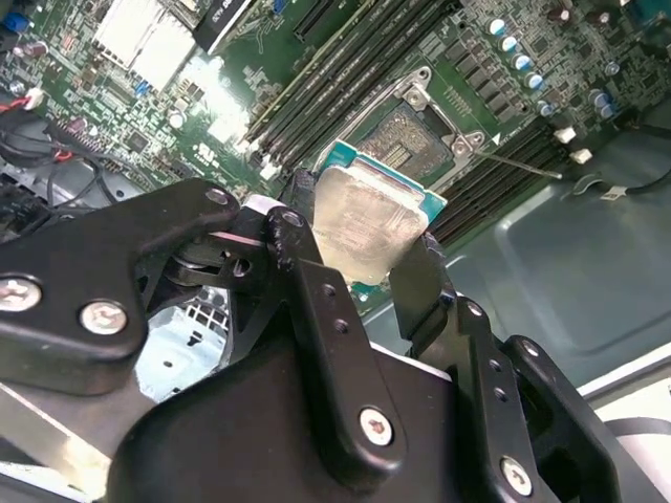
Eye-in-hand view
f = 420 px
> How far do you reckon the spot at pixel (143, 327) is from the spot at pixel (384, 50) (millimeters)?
227 mm
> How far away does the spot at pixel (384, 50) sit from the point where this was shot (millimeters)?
241 mm
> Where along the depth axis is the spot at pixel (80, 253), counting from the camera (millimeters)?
68 mm
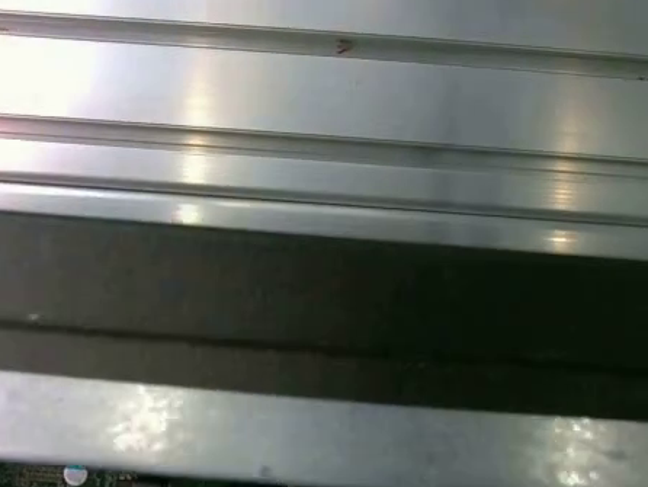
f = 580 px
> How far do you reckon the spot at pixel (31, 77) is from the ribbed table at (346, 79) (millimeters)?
121 mm
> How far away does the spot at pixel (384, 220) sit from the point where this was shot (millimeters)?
220 mm
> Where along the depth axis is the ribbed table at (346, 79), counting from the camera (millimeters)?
219 mm
